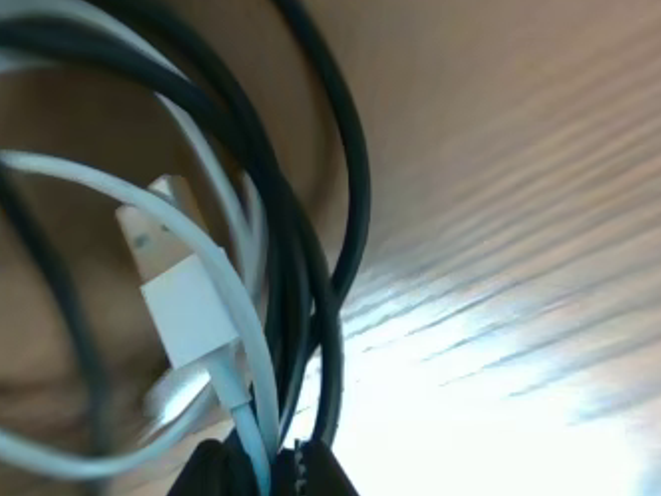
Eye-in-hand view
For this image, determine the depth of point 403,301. ~6 inches
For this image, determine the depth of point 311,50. ~5 inches
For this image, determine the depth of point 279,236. ~5 inches
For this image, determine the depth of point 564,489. ~6 inches
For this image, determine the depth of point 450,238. ~6 inches
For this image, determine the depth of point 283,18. ~5 inches
